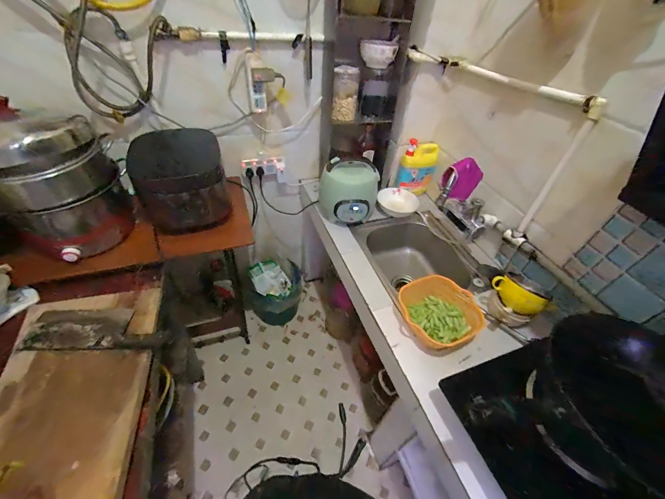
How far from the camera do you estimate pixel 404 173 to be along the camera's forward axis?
1.239 meters

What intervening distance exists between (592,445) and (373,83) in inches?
45.54

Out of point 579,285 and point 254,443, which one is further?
point 254,443

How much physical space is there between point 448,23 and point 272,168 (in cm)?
79.6

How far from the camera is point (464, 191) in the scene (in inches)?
36.94

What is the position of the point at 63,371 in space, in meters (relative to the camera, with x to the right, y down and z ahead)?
(-0.551, 0.249, 0.592)

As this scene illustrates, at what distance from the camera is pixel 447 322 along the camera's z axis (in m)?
0.802

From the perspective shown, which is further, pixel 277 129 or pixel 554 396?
pixel 277 129

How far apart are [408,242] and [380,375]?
1.835 feet

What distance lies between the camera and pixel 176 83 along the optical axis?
946mm

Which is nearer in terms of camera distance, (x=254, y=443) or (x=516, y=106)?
(x=516, y=106)

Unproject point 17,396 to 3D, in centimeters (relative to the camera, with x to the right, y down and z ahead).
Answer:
(-60.4, 28.2, 55.6)

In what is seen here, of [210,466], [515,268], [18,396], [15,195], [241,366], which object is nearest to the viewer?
[18,396]

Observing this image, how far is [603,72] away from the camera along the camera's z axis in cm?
67.7

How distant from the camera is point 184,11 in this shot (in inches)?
32.98

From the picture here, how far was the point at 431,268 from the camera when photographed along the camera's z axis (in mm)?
1204

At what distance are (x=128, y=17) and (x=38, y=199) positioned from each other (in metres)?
0.546

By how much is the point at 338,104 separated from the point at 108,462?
1104 mm

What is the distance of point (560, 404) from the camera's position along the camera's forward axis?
551 mm

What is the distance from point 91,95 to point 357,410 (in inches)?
59.98

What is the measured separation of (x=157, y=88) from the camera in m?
0.932

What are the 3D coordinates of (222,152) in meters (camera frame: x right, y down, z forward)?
(-0.427, -0.378, 1.127)

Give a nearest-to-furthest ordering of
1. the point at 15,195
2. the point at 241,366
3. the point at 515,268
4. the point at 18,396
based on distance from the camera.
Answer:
the point at 18,396, the point at 15,195, the point at 515,268, the point at 241,366
